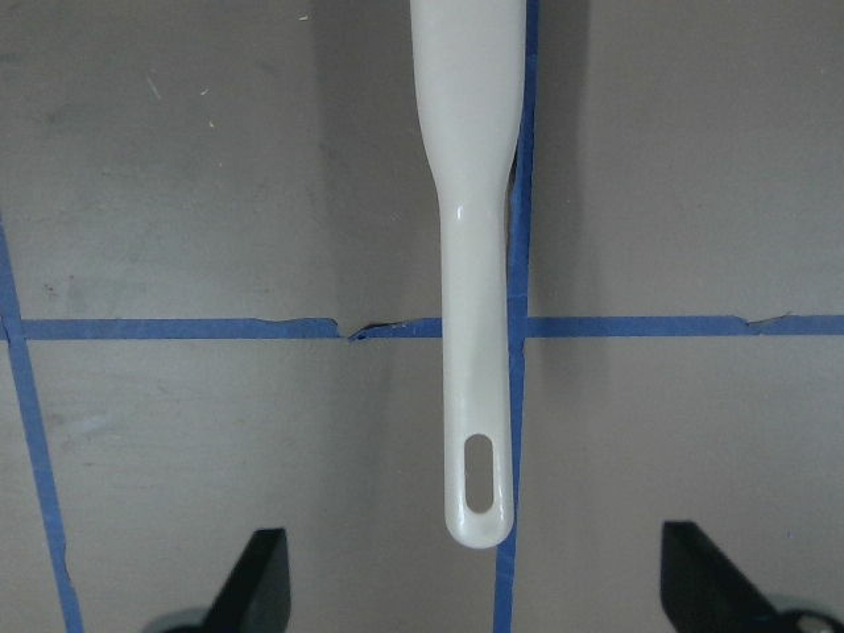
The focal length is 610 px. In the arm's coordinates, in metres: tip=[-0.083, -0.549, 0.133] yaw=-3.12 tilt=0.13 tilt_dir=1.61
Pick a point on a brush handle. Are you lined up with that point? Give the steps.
Brush handle: at (467, 40)
Where the gripper would land: (458, 443)
Error right in the picture ≈ 0.006 m
Error up in the picture ≈ 0.137 m
Picture right, in the arm's axes = (cos(yaw), sin(yaw)) = (cos(-3.12), sin(-3.12)) = (-1.000, -0.022)
Picture up, in the arm's axes = (-sin(yaw), cos(yaw)) = (0.022, -1.000)
Move = error right × picture right + error up × picture up = 0.006 × (-1.000, -0.022) + 0.137 × (0.022, -1.000) = (-0.003, -0.137) m
Target = tip + move = (-0.083, -0.549) + (-0.003, -0.137) = (-0.086, -0.686) m
Length of the move = √((-0.003)² + (-0.137)²) = 0.137 m
Lined up (within 0.02 m)? 0.137 ≥ 0.02, so no
